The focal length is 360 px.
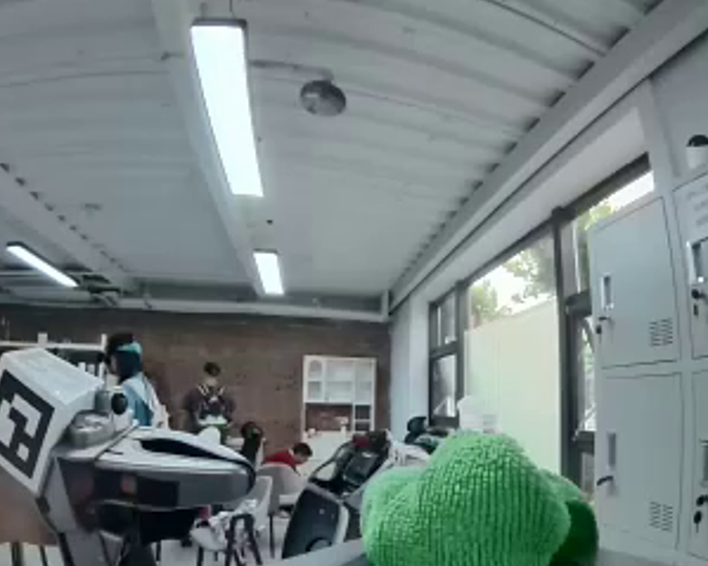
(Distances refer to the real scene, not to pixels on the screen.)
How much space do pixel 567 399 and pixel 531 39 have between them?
6.676ft

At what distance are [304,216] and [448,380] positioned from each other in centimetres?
219.7

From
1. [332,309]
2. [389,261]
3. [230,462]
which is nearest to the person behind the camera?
[230,462]

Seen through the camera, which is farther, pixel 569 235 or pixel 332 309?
pixel 332 309

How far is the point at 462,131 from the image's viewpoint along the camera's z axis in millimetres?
2130

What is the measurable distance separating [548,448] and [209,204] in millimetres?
3253

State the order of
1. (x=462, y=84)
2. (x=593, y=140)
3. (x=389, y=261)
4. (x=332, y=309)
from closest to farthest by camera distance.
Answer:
(x=593, y=140)
(x=462, y=84)
(x=389, y=261)
(x=332, y=309)

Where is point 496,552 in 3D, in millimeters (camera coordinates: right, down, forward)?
(25, 52, 52)

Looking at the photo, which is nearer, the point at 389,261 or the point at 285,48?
the point at 285,48

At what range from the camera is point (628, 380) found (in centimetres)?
70.9

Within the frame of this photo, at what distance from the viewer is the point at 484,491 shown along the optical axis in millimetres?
58

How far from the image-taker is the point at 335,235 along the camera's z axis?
3.501 meters

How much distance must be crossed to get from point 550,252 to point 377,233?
5.302 feet

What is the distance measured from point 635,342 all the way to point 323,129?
2.096 metres

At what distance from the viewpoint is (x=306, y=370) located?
440.5 cm

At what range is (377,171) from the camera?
2600 mm

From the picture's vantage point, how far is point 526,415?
231.5cm

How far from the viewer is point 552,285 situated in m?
2.229

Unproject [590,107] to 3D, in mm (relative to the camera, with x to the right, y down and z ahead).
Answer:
(1091, -940, 1485)

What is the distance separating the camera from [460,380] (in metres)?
3.365

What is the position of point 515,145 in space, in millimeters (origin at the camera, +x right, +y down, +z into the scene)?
(980, -931, 2145)

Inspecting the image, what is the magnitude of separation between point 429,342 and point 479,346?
103.3 centimetres
